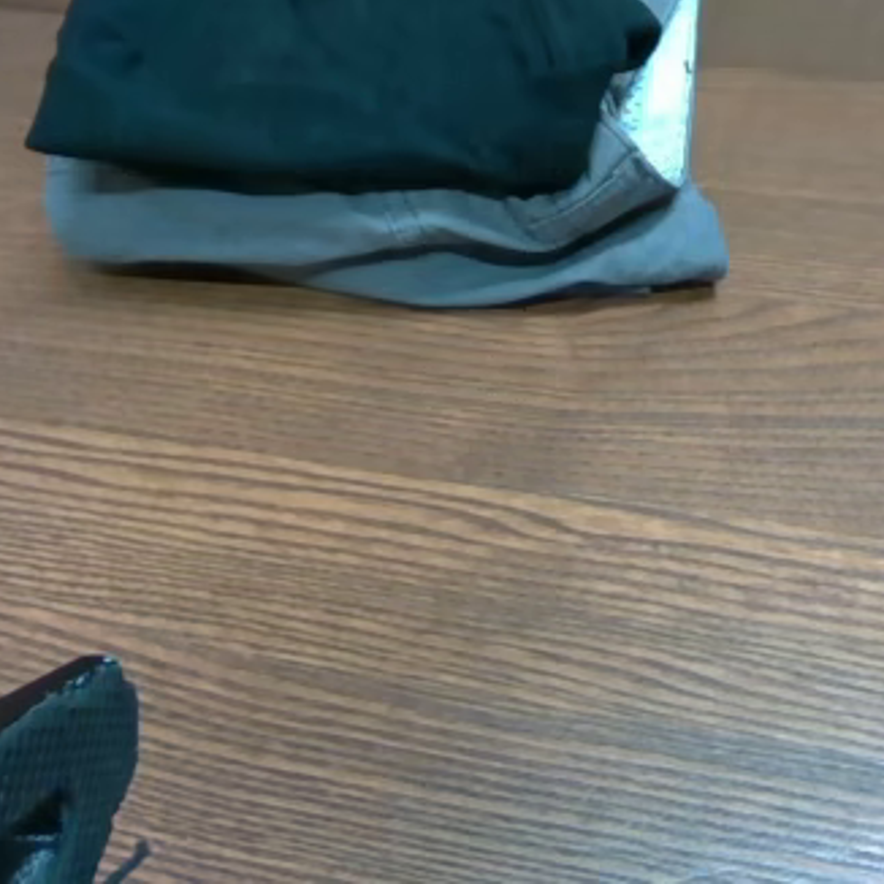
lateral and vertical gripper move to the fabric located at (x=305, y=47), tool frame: Left by 0.094 m; up by 0.046 m
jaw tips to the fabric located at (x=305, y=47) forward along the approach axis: 0.277 m
